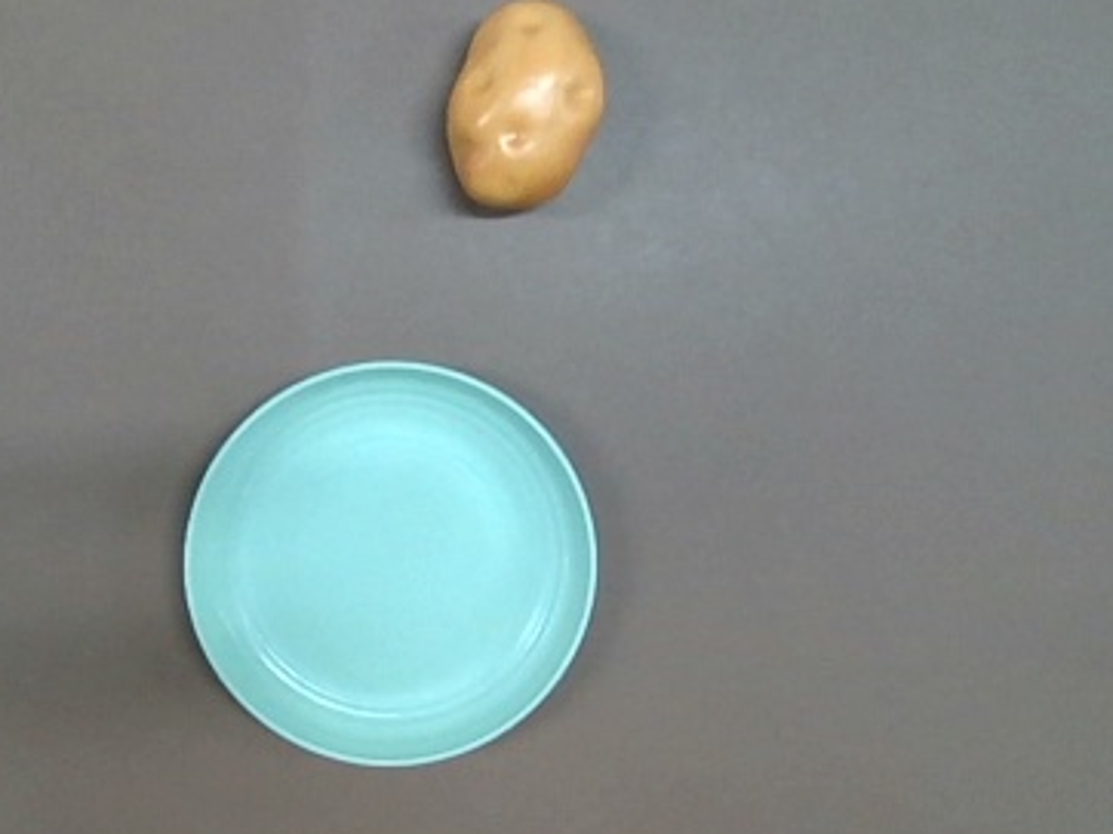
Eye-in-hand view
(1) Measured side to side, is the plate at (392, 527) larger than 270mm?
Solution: no
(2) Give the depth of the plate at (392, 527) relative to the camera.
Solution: 583mm
